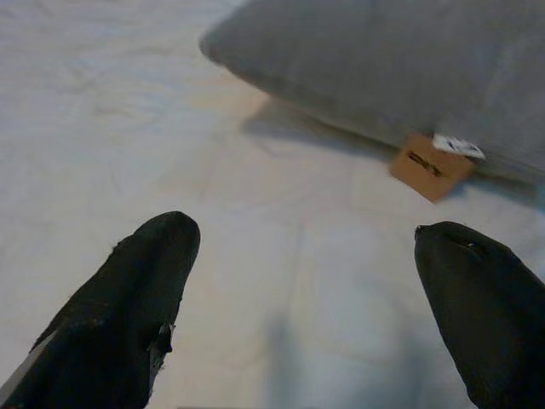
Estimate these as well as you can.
[INFO] measured depth of the spot at pixel (529,45) (cm): 16.8
[INFO] the spot at pixel (407,24) distance from lens (cm): 18.6
[INFO] the spot at pixel (436,43) depth estimate (cm): 18.3
[INFO] proximity winner the spot at pixel (507,181) vs the spot at pixel (77,43): spot at pixel (507,181)
[INFO] shallower of the spot at pixel (440,252) and the spot at pixel (410,77): spot at pixel (440,252)
[INFO] line length the spot at pixel (507,181) to the spot at pixel (529,45) (cm): 10.5
